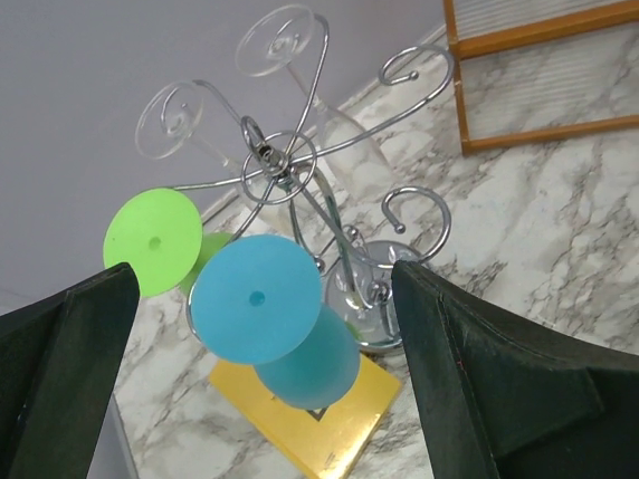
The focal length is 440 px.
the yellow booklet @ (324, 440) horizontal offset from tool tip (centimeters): right: 5.2
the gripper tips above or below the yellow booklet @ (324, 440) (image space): above
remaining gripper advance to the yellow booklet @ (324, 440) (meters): 0.042
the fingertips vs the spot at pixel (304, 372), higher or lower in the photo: higher
